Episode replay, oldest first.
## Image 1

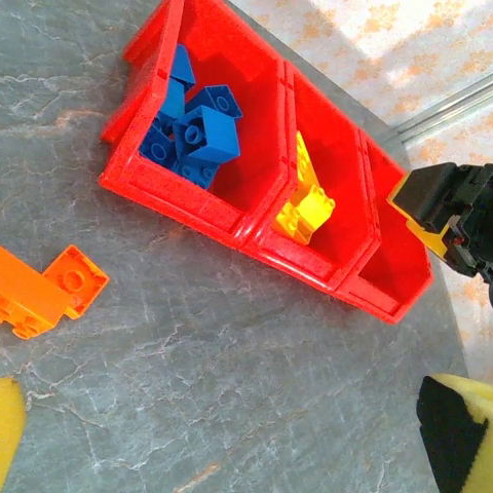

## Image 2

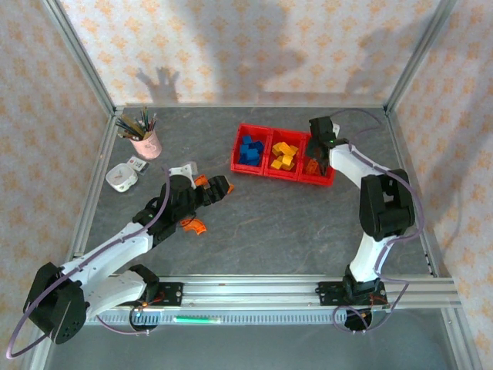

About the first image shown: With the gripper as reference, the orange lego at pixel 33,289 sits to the left.
